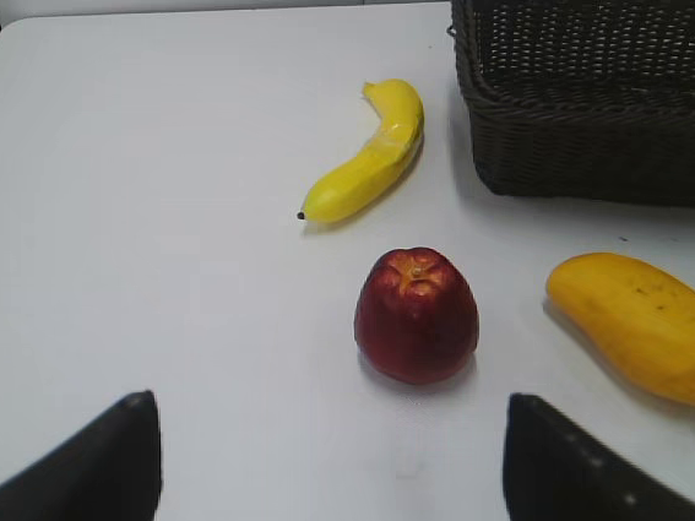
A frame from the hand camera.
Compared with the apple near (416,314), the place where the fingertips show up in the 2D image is lower.
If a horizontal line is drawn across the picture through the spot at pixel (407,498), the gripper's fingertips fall above it.
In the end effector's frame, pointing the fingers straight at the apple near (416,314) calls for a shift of 4.5 cm right and 5.3 cm down.
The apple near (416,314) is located 19.4 cm from the end effector's fingertips.
